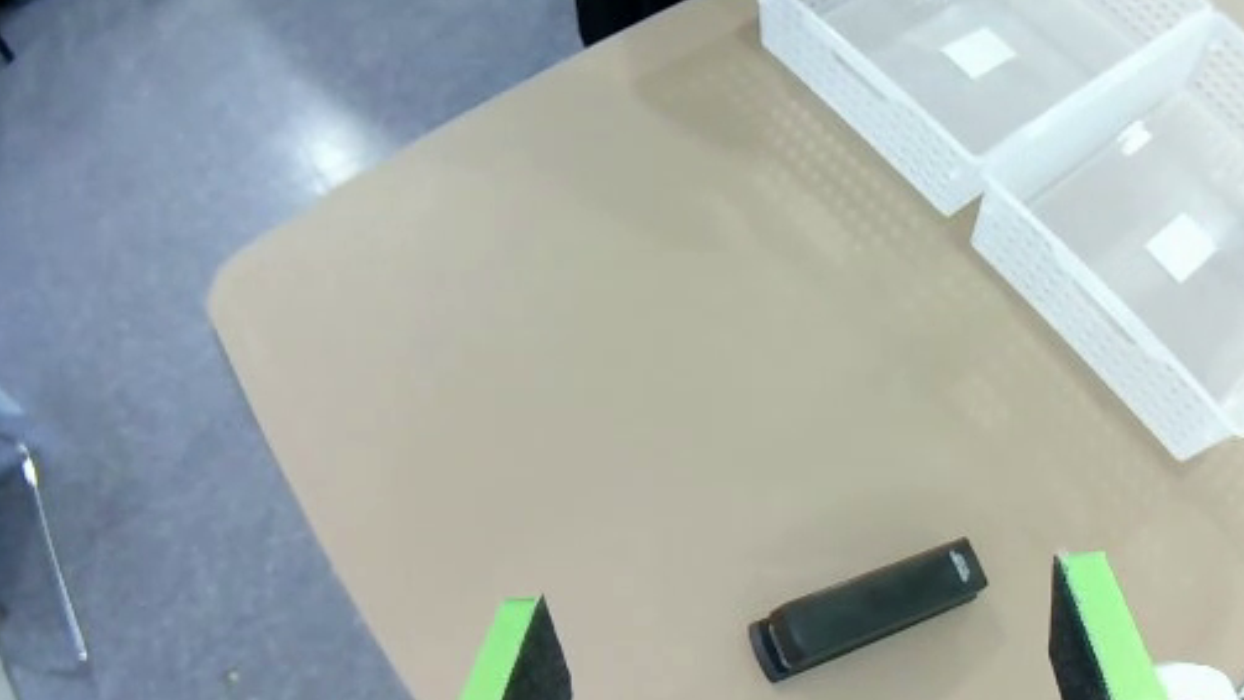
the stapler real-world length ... 120 mm.
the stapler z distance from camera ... 413 mm.
